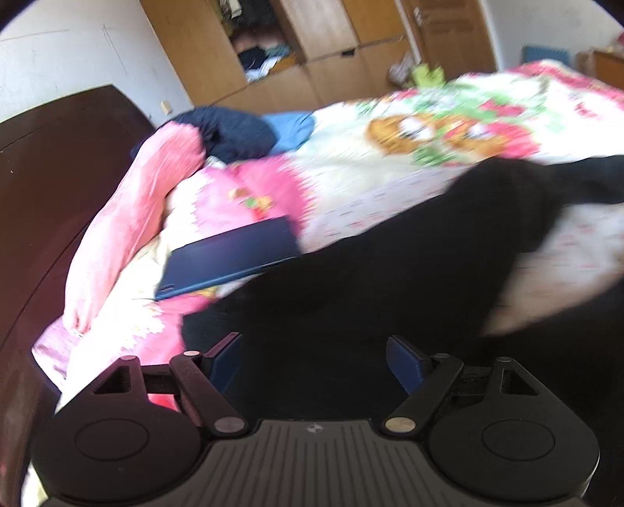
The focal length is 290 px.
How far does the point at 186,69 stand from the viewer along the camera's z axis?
154.6 cm

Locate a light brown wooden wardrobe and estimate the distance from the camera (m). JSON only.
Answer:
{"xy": [327, 58], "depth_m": 1.600}

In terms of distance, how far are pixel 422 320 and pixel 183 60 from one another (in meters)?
2.233

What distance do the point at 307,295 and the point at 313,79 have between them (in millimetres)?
1973

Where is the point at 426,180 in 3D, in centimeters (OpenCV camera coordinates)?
(16.2, -12.8, 37.9)

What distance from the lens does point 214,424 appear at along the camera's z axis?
59mm

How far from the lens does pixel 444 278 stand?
0.813ft

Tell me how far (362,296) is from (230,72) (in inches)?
81.16

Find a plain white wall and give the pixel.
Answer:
(78, 58)

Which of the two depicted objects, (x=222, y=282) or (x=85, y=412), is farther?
(x=222, y=282)

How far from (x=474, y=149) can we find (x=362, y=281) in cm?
37.8

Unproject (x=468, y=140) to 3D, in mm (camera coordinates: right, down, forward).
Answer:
(296, -248, 454)

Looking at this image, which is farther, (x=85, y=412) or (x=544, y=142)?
(x=544, y=142)

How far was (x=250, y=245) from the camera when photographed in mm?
447

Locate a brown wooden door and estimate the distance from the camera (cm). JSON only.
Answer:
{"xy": [445, 39], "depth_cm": 183.8}

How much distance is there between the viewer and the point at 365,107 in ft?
2.771

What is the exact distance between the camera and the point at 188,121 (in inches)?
23.95

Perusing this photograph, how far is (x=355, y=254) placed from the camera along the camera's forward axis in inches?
12.08

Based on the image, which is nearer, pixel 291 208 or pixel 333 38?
pixel 291 208

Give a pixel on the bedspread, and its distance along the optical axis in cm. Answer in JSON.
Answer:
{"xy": [448, 128], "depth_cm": 49.8}

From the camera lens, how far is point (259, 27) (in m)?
1.532
